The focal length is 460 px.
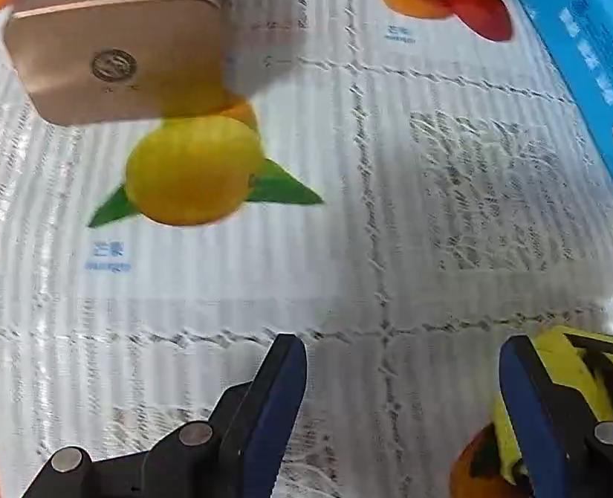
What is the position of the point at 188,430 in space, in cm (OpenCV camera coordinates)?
(-2.4, 3.5, 8.3)

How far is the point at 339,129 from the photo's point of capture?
184 mm

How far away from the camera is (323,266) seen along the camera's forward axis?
0.532 feet

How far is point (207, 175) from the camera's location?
16.9cm

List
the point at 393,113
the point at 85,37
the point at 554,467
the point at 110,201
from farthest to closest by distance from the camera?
the point at 393,113 → the point at 110,201 → the point at 85,37 → the point at 554,467

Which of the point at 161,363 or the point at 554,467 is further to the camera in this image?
the point at 161,363

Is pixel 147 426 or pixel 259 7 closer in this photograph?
pixel 147 426

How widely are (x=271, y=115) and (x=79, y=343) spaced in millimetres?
114

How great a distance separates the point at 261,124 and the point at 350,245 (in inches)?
2.41

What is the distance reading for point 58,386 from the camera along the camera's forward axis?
135mm

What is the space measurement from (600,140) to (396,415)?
0.576 ft

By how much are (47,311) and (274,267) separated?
85 millimetres

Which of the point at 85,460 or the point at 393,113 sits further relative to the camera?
the point at 393,113

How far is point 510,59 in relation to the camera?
21.7cm

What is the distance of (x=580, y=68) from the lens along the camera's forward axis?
0.657 feet

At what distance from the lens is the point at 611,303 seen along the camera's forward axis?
17.2 cm

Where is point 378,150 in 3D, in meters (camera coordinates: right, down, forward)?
(0.029, -0.040, 0.183)

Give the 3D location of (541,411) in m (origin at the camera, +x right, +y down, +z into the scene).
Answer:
(0.045, 0.033, 0.078)

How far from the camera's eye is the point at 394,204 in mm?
175

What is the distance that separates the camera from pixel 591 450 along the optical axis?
65 mm

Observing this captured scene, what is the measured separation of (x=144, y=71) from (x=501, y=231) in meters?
0.153

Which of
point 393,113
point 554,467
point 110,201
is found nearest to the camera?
point 554,467
